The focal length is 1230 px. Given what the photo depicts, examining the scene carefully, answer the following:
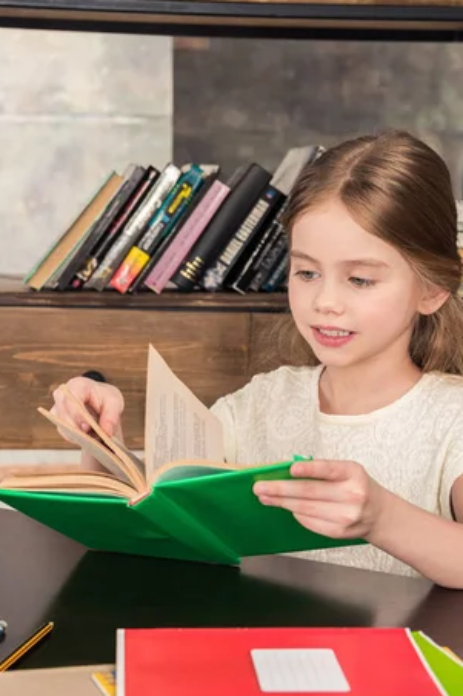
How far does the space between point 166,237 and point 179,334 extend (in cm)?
25

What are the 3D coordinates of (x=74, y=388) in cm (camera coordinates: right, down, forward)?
(-19, 5, 148)

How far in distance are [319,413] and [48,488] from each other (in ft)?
1.95

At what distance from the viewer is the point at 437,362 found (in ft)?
5.54

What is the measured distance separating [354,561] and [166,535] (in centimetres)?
42

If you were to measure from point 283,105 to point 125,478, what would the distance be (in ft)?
9.20

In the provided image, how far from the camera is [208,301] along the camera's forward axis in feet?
8.60

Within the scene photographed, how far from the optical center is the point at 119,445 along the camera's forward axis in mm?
1240

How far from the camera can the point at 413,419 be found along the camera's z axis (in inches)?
63.7

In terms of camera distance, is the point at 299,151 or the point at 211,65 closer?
the point at 299,151

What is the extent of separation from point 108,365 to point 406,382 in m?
1.04

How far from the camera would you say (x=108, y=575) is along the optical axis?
123 centimetres

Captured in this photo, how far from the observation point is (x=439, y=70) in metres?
3.89

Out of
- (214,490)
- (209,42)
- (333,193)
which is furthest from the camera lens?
(209,42)

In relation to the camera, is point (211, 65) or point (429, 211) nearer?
point (429, 211)

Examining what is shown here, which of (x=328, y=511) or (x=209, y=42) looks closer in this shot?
(x=328, y=511)

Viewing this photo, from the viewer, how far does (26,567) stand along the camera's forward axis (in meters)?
1.26

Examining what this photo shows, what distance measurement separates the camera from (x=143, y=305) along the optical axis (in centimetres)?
258

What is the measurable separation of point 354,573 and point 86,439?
30 cm

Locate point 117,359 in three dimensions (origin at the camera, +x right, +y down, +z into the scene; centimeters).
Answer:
(-24, 2, 256)

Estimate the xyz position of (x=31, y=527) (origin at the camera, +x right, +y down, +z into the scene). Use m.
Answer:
(-0.23, 0.21, 1.41)

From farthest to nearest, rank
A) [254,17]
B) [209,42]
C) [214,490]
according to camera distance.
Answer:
[209,42], [254,17], [214,490]

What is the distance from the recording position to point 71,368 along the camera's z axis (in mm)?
2557
